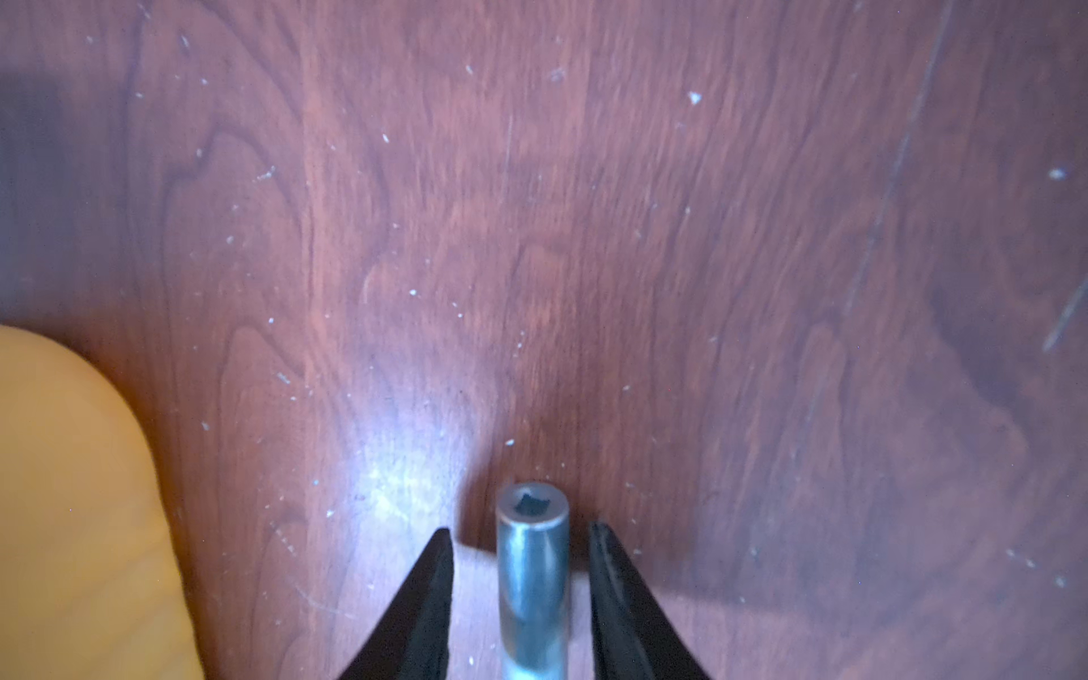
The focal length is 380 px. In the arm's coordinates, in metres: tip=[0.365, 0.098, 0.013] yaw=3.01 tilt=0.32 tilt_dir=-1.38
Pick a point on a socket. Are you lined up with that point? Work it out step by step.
Socket: pixel (534, 565)
Spot straight below the gripper: (532, 553)
Gap right in the picture ~ 0.001 m
Gap up in the picture ~ 0.006 m (measured parallel to the ground, though from here the point appears below the landing spot)
Picture right, in the arm's axes = (cos(yaw), sin(yaw)) = (cos(3.01), sin(3.01)) = (-0.991, 0.131)
Picture up, in the arm's axes = (-sin(yaw), cos(yaw)) = (-0.131, -0.991)
Move = gap right * picture right + gap up * picture up = 0.001 * (-0.991, 0.131) + 0.006 * (-0.131, -0.991) = (-0.002, -0.006) m
New position = tip + move = (0.365, 0.098) + (-0.002, -0.006) = (0.363, 0.092) m
Length of the move = sqrt((-0.002)**2 + (-0.006)**2) = 0.006 m
Lined up (within 0.02 m)? 0.006 < 0.02, so yes
